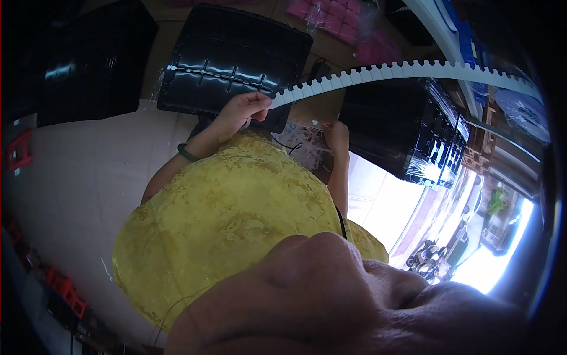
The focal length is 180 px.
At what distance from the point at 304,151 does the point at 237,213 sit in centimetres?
108.3

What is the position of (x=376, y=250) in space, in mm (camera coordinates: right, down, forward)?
(165, 99, 256)

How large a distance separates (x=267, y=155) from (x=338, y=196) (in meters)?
0.254

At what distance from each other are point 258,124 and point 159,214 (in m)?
0.368

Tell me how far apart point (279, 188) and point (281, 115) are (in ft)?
0.990

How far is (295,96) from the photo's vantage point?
323 millimetres

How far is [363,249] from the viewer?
243 millimetres

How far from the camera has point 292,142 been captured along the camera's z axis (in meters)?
1.218

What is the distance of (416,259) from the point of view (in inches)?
130.44

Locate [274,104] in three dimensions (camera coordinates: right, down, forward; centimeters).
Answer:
(-0.3, -17.5, 34.2)

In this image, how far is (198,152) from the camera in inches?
13.11

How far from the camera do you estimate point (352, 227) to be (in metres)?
0.301

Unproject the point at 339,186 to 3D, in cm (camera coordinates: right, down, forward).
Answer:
(17.5, -1.1, 48.0)

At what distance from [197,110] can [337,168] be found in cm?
40.2

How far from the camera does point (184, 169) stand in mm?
250

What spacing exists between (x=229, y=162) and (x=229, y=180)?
0.118ft

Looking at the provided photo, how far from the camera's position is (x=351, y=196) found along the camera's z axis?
6.414ft

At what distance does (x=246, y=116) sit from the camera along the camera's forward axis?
0.334 metres
